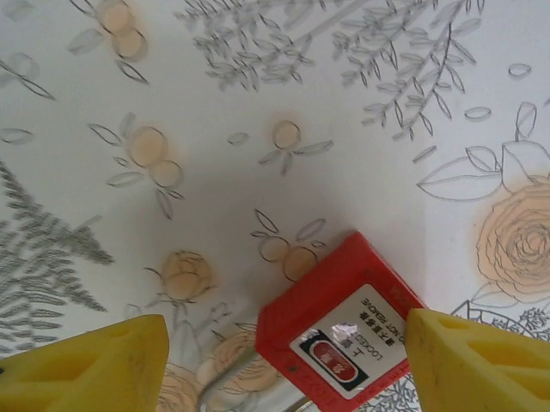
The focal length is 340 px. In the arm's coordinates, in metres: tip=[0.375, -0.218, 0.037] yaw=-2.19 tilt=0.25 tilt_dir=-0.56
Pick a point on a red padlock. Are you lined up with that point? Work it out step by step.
Red padlock: pixel (344, 336)
Going straight down, the gripper lands at: (284, 325)
Error right in the image: about 0.017 m
Error up in the image: about -0.004 m
Image right, in the arm's axes = (cos(yaw), sin(yaw)) = (cos(-2.19), sin(-2.19)) = (-0.580, -0.814)
Image up, in the arm's axes = (-sin(yaw), cos(yaw)) = (0.814, -0.580)
Move = error right * image right + error up * image up = 0.017 * (-0.580, -0.814) + (-0.004) * (0.814, -0.580) = (-0.013, -0.012) m
New position = tip + move = (0.375, -0.218) + (-0.013, -0.012) = (0.362, -0.230) m
Length of the move = sqrt((-0.013)^2 + (-0.012)^2) = 0.018 m
Lined up (within 0.02 m)? 0.018 < 0.02, so yes
